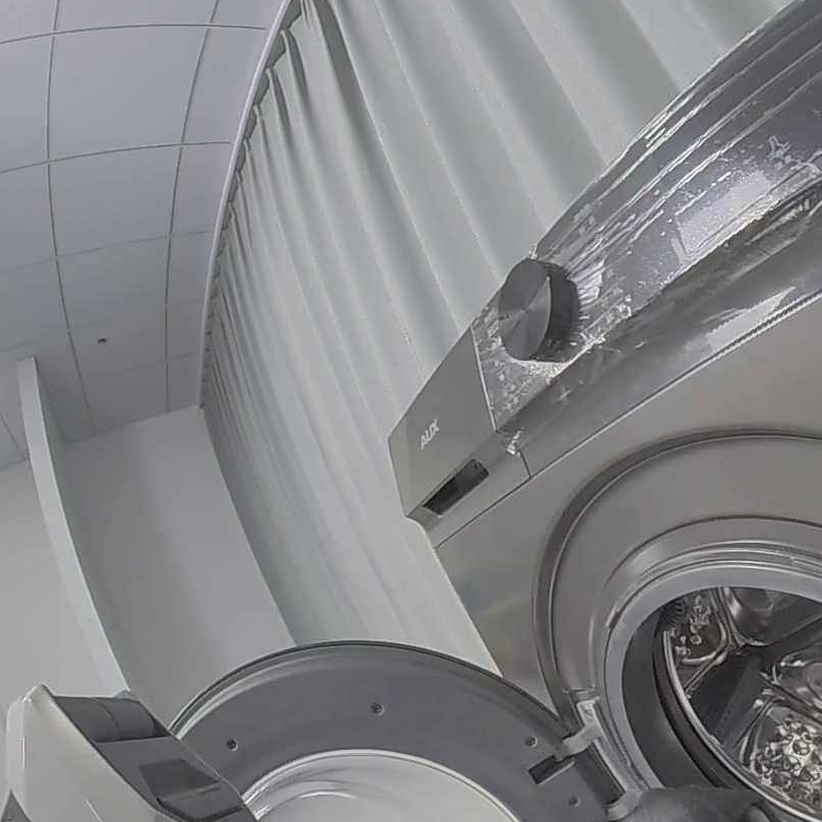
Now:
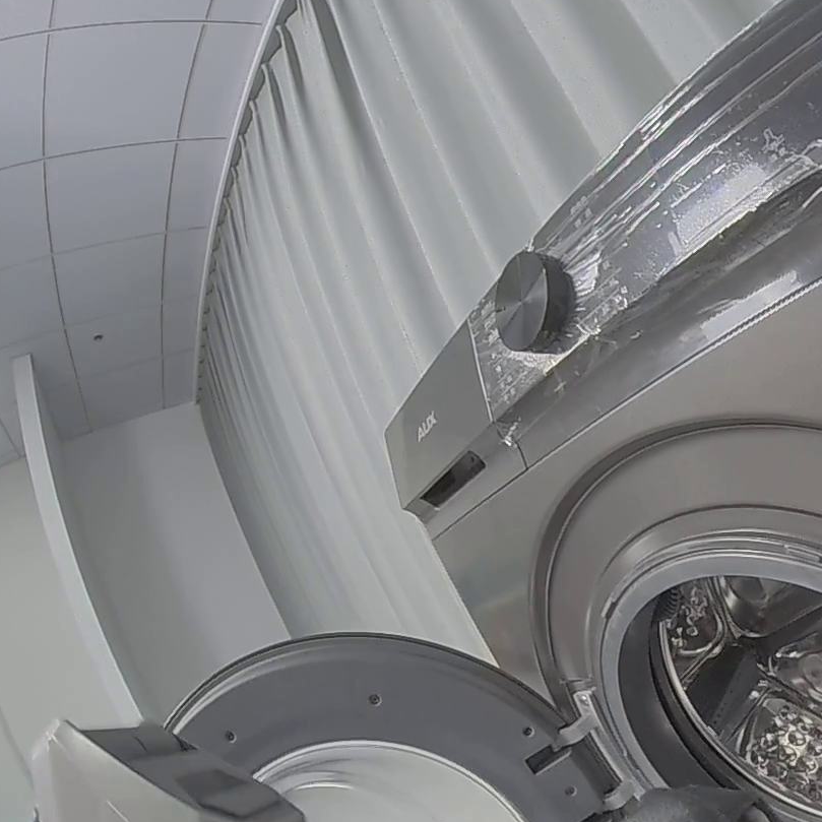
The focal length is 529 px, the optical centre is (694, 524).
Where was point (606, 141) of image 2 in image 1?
[609, 148]
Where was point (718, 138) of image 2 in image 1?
[723, 146]
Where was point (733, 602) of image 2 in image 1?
[736, 610]
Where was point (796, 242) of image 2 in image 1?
[801, 251]
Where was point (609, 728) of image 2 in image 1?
[612, 737]
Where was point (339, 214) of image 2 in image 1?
[344, 221]
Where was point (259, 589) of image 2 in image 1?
[264, 596]
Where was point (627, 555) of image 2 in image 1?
[631, 565]
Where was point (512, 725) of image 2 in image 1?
[515, 735]
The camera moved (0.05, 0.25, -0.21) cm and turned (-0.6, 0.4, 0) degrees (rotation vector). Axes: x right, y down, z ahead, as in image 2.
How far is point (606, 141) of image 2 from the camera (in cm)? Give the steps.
Match in image 1: (609, 148)
Lens distortion: too large to triangulate
Depth by eye ≈ 77.3 cm
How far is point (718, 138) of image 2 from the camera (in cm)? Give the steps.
Match in image 1: (723, 146)
Lens distortion: too large to triangulate
Depth by eye ≈ 20.4 cm
